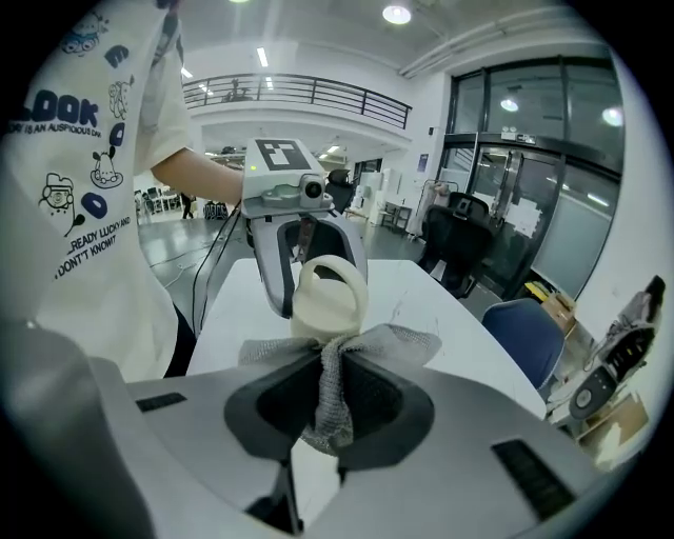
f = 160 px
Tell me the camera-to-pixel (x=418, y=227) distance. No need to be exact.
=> 11 feet.
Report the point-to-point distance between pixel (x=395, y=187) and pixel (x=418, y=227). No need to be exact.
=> 5 feet.
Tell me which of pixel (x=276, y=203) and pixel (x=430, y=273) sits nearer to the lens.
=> Pixel (x=276, y=203).
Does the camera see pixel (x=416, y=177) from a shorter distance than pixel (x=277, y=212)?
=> Nope.
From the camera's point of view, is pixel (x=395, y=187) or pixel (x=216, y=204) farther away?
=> Pixel (x=395, y=187).
